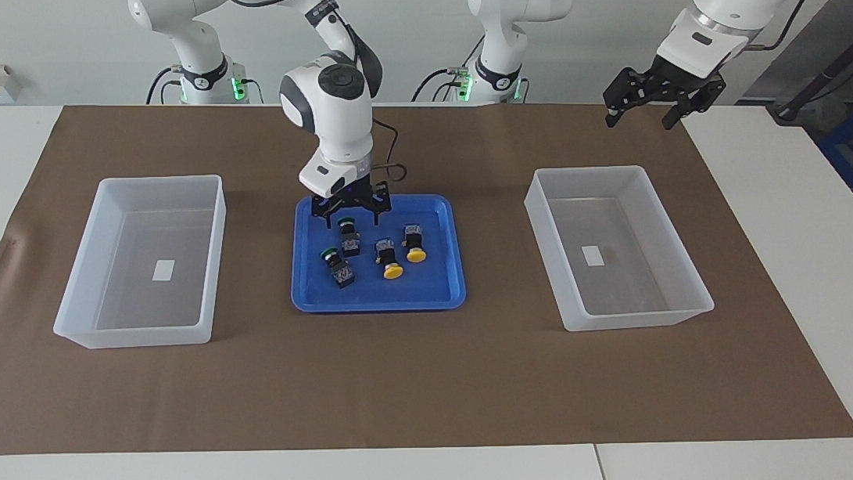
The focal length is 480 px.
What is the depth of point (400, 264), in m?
0.959
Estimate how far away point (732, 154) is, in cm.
117.9
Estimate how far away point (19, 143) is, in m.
1.141
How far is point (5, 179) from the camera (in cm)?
107.9
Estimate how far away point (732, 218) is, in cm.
107.1
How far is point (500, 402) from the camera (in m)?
0.827
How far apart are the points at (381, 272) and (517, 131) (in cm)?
52.9
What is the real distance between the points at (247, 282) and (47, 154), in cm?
60.3
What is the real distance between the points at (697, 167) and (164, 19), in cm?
129.6
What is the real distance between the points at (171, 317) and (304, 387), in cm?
28.5
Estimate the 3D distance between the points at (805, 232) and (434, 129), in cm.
84.3
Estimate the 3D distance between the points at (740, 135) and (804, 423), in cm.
70.8
